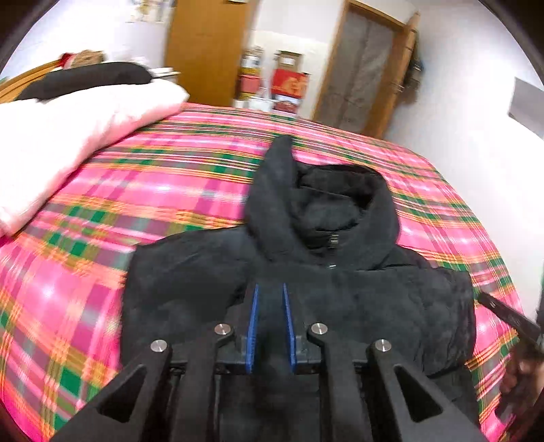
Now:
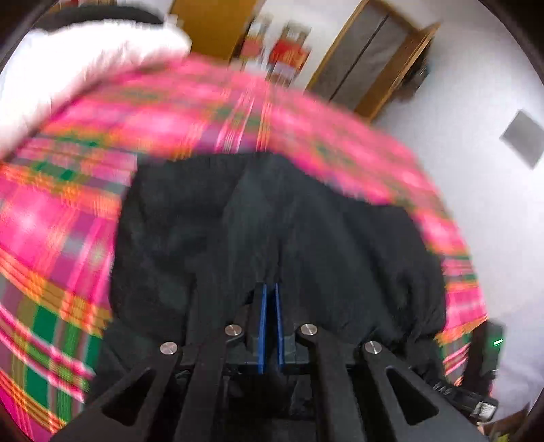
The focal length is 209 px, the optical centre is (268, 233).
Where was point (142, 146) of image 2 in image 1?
[145, 210]
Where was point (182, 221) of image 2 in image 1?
[176, 299]
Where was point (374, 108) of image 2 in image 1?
[383, 118]
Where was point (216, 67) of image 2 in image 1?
[217, 109]
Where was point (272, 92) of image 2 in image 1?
[276, 126]
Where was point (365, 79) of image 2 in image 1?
[367, 90]
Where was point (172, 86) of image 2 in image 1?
[174, 137]
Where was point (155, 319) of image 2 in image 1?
hidden
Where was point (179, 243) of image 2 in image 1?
[175, 322]
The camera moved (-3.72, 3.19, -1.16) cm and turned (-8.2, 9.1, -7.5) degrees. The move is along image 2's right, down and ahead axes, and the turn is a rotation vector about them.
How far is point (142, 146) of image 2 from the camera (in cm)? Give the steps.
In image 1: (145, 210)
Lens distortion: too large to triangulate
Estimated depth ≈ 27.0 cm
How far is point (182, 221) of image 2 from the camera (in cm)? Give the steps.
In image 1: (176, 299)
Lens distortion: too large to triangulate
Estimated depth ≈ 16.3 cm
